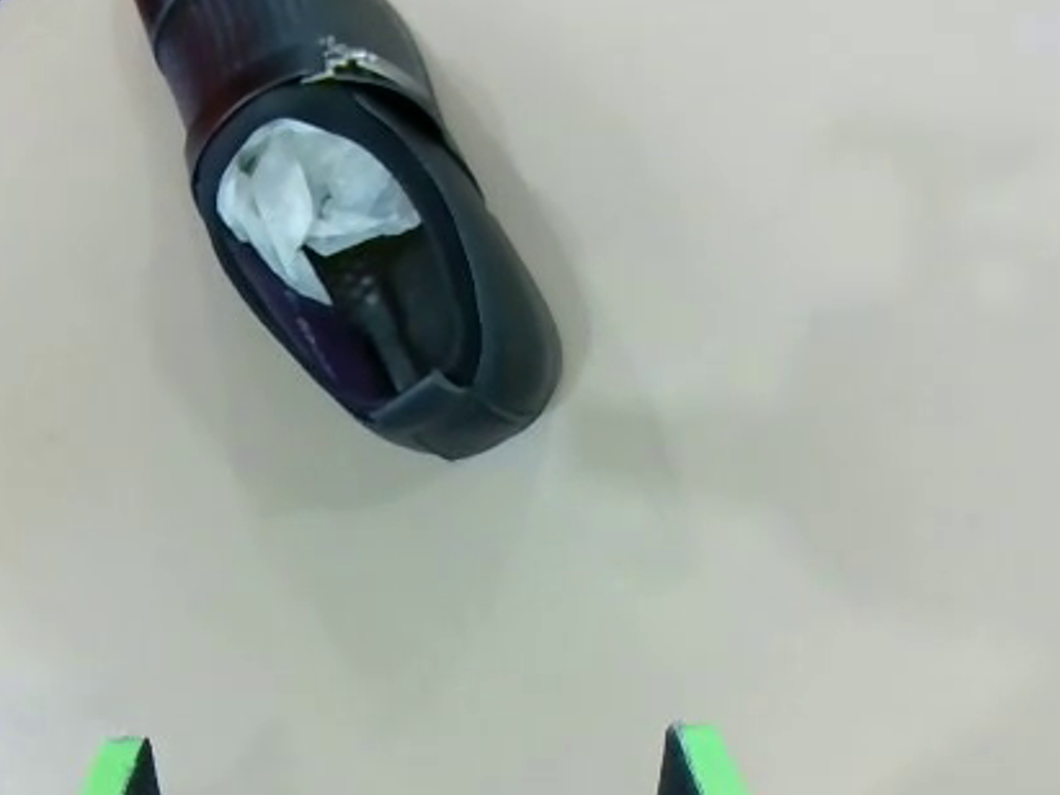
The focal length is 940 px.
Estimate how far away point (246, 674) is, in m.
0.421
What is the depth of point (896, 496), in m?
0.310
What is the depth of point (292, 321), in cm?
31.4
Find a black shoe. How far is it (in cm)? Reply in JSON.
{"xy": [406, 300], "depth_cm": 33.6}
